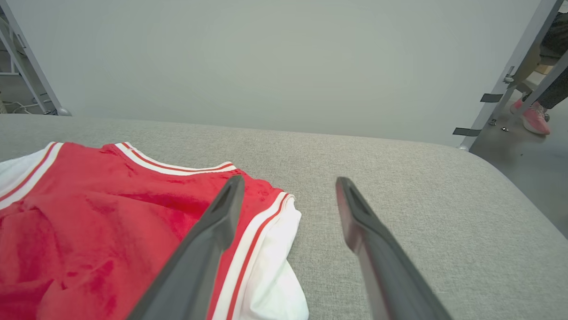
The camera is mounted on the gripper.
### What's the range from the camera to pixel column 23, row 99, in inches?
51.1 in

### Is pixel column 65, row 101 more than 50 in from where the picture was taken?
No

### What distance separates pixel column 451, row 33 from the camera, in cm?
45.5 cm

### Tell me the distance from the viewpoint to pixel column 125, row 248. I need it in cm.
17.9 cm

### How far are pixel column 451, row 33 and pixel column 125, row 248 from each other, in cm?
63.2 cm

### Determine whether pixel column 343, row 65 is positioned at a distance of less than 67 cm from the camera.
Yes

